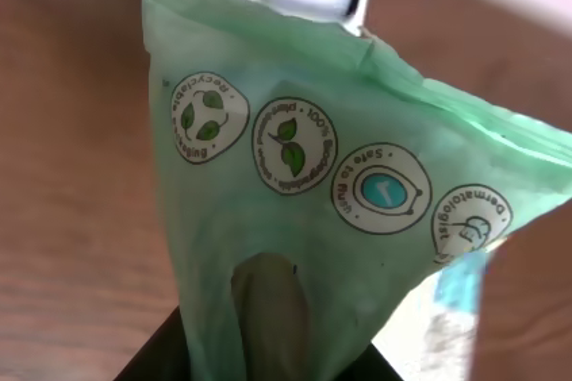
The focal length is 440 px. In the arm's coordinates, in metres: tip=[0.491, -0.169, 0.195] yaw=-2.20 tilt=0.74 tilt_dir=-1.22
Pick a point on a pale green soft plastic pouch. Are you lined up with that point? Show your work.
Pale green soft plastic pouch: at (342, 200)
Where the gripper would land if lowered straight down: (246, 327)
Gap right in the picture ≈ 0.008 m
Gap up in the picture ≈ 0.027 m
Picture right, in the arm's axes = (cos(yaw), sin(yaw)) = (cos(-2.20), sin(-2.20)) = (-0.589, -0.808)
Picture up, in the arm's axes = (-sin(yaw), cos(yaw)) = (0.808, -0.589)
Move = gap right · picture right + gap up · picture up = 0.008 · (-0.589, -0.808) + 0.027 · (0.808, -0.589) = (0.017, -0.022) m
Target = tip + move = (0.491, -0.169) + (0.017, -0.022) = (0.508, -0.191) m
Length of the move = √(0.017² + (-0.022)²) = 0.028 m
Lined up (within 0.02 m)? 0.028 ≥ 0.02, so no
